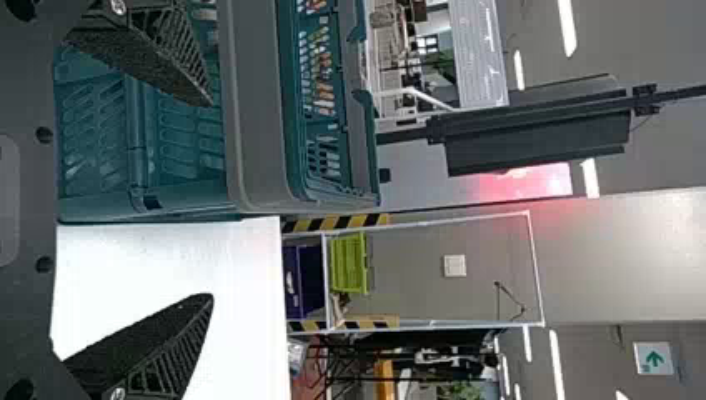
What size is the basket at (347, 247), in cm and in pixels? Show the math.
True span ≈ 31.1 cm
Edge pixels: (346, 236), (349, 292)
Span in pixels = √((349 - 346)² + (292 - 236)²) = 56 px
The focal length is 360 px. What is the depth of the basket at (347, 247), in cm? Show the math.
Distance from the camera = focal length · true span / span in pixels = 360 · 31.1 / 56 = 199.9 cm
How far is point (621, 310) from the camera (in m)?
1.944
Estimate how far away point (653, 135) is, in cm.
261.6
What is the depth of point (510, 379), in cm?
345.1
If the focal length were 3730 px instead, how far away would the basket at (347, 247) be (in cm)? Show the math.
Distance from the camera = focal length · true span / span in pixels = 3730 · 31.1 / 56 = 2071.5 cm
